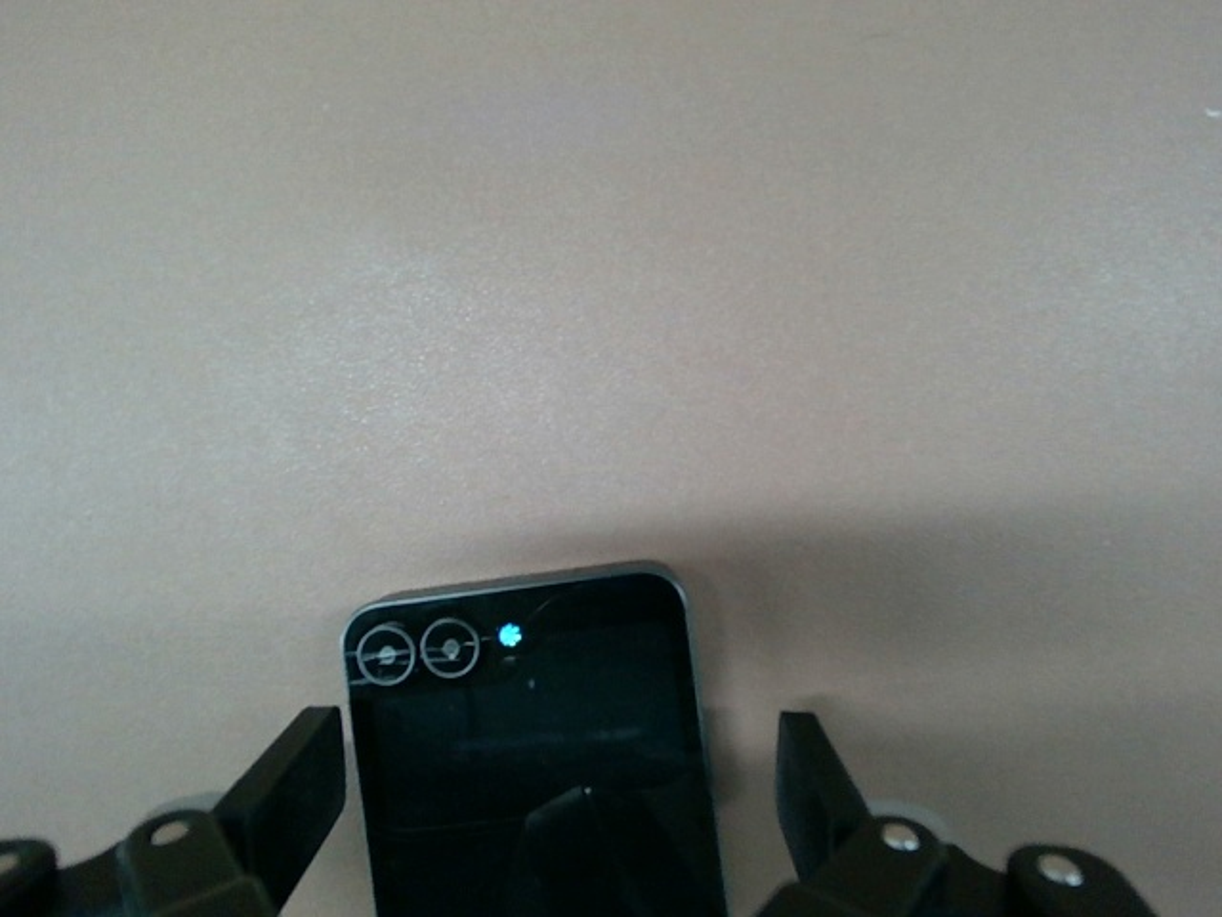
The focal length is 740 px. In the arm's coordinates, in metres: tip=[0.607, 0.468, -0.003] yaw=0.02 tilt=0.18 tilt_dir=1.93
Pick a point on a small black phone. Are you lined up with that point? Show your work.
Small black phone: at (537, 755)
Going straight down, the gripper lands at: (566, 730)
Offset right in the image ≈ -0.006 m
Offset up in the image ≈ -0.003 m
Image right, in the arm's axes = (cos(yaw), sin(yaw)) = (cos(0.02), sin(0.02)) = (1.000, 0.020)
Image up, in the arm's axes = (-sin(yaw), cos(yaw)) = (-0.020, 1.000)
Move = offset right × image right + offset up × image up = -0.006 × (1.000, 0.020) + (-0.003) × (-0.020, 1.000) = (-0.006, -0.003) m
New position = tip + move = (0.607, 0.468) + (-0.006, -0.003) = (0.601, 0.465) m
Distance to move = √((-0.006)² + (-0.003)²) = 0.007 m
Lined up (within 0.02 m)? 0.007 < 0.02, so yes
